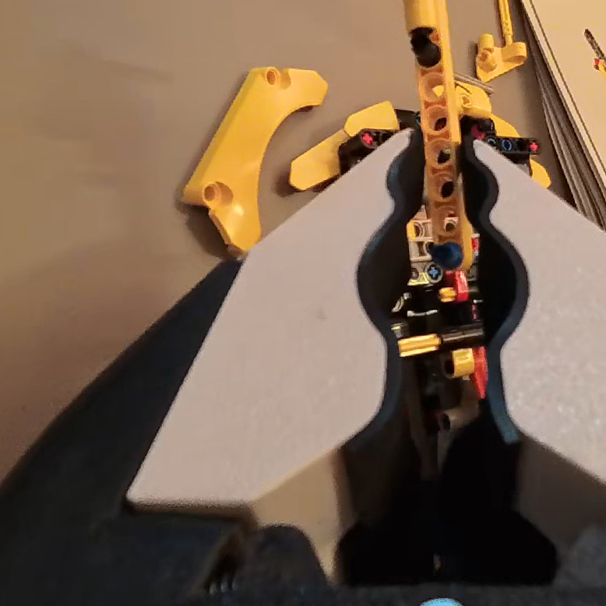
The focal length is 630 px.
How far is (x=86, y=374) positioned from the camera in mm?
190

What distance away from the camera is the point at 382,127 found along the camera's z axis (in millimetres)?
220

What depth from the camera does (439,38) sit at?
13.0cm

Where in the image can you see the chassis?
(445,318)

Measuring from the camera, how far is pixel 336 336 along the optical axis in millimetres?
86

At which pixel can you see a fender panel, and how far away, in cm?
(247,149), 20.4 cm
